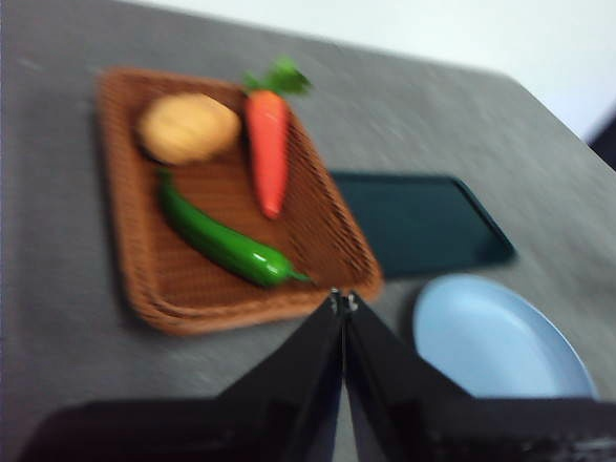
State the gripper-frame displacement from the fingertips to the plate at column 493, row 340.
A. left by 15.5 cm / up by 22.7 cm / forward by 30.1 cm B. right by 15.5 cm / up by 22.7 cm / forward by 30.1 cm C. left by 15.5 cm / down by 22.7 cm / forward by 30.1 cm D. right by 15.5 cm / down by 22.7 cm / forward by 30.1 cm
D.
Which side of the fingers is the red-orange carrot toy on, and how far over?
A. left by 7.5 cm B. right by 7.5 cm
A.
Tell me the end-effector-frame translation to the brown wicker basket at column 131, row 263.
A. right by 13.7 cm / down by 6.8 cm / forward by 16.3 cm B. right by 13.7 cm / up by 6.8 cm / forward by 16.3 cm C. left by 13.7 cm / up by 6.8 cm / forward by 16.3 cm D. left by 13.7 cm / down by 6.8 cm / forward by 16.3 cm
D.
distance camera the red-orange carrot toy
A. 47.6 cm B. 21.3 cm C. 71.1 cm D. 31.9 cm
A.
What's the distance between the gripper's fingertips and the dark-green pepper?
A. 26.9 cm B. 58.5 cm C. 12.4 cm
A.
